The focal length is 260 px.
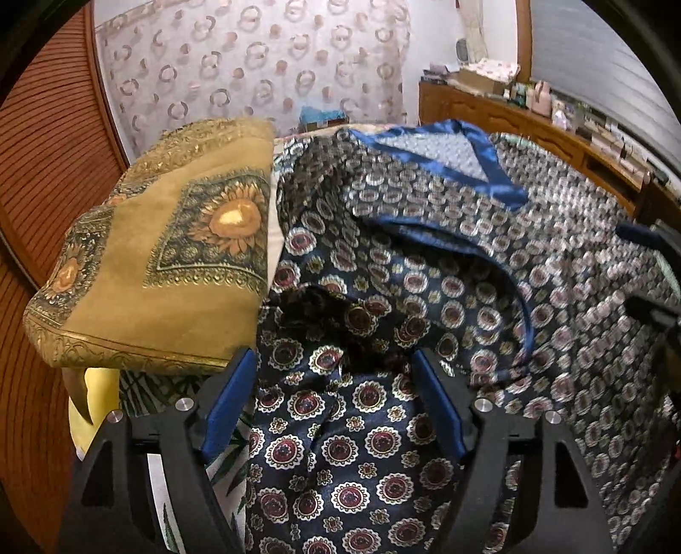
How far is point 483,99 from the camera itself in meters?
1.15

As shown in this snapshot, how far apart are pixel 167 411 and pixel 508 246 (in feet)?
0.74

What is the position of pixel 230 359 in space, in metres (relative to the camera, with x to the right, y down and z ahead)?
(-0.044, 0.031, 0.103)

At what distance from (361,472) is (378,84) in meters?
2.21

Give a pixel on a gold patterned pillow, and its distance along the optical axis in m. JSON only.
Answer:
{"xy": [161, 247], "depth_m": 0.125}

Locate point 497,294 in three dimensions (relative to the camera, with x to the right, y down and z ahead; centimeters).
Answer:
(10.2, 0.5, 14.1)

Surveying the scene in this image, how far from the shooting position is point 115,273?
11.8cm

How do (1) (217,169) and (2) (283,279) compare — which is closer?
(2) (283,279)

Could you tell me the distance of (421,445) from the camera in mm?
96

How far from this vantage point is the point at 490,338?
0.12 meters

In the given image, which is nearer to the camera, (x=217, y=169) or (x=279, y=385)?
(x=279, y=385)

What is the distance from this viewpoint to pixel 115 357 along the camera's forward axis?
88 millimetres

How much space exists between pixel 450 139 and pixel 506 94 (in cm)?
162.7

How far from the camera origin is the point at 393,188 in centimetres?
22.0

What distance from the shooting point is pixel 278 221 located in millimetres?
176

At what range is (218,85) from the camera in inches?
50.65

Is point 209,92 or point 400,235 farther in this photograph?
point 209,92

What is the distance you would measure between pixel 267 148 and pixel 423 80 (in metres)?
2.23
